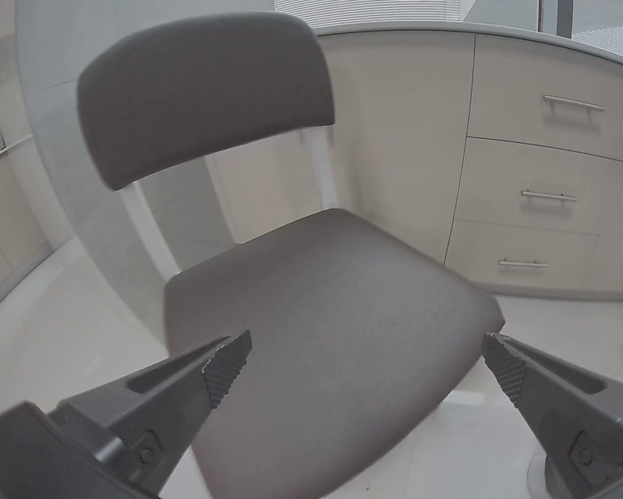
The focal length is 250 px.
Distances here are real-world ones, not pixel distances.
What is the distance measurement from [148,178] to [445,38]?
80.8 cm

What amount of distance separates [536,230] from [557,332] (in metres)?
0.396

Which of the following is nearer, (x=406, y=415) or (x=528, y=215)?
(x=406, y=415)

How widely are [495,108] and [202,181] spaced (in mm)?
880

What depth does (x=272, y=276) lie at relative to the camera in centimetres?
35.7

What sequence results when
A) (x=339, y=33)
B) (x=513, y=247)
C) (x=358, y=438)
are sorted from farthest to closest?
(x=513, y=247)
(x=339, y=33)
(x=358, y=438)

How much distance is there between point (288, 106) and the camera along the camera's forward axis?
35.5cm

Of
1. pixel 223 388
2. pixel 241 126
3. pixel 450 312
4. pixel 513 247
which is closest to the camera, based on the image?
pixel 223 388

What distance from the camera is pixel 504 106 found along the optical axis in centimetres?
35.0

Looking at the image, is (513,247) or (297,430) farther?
(513,247)

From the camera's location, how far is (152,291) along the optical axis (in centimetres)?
71.2

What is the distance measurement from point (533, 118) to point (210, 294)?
0.681 metres

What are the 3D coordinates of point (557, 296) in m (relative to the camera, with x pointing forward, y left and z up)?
(0.628, -0.875, -0.213)

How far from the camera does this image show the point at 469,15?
56.8 cm

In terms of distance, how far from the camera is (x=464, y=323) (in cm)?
23.8

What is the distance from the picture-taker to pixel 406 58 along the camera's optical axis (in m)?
0.381

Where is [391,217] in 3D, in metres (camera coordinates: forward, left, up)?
(0.647, -0.217, 0.087)

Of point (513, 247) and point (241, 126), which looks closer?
point (241, 126)

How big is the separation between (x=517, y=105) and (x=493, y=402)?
0.726 metres

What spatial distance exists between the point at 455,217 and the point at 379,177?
0.743 feet

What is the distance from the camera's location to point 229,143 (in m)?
0.351

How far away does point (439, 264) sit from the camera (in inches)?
12.81

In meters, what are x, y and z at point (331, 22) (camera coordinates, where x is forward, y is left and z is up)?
(0.871, -0.044, 1.054)
